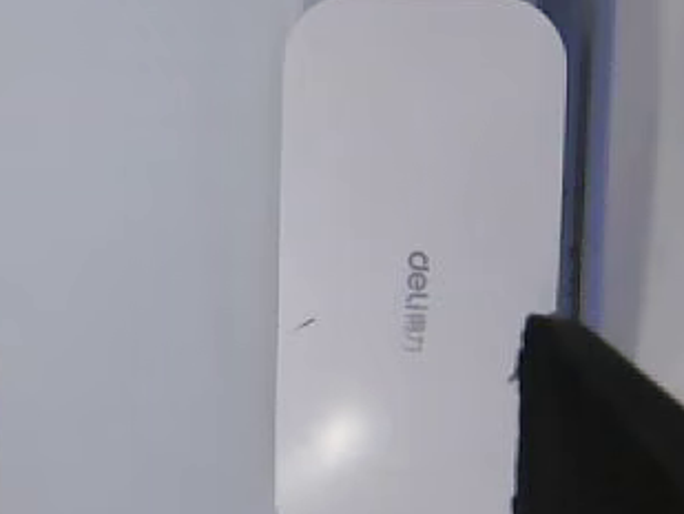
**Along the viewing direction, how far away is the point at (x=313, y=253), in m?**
0.242

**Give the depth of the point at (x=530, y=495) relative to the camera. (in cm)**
12.0

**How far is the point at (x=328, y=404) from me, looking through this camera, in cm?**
25.1

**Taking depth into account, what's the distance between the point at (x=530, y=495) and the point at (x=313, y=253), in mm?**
127

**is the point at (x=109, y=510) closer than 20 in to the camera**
Yep

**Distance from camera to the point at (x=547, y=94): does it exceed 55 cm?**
Nope

